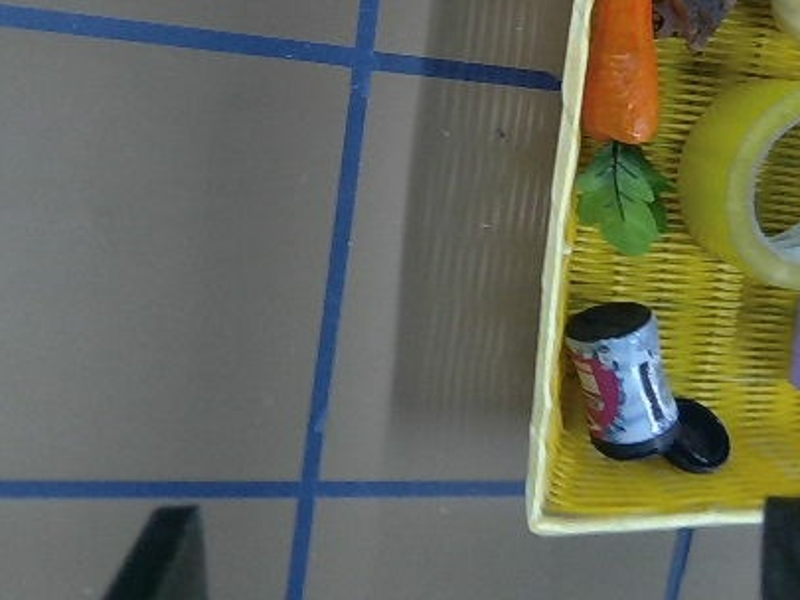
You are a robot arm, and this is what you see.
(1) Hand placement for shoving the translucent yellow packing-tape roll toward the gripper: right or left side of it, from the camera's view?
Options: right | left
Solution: right
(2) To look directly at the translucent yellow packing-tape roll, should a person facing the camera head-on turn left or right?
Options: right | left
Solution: left
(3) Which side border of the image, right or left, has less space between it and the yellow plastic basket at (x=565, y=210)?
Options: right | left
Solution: right
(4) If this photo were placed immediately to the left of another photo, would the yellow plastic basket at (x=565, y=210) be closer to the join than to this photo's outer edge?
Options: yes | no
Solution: yes
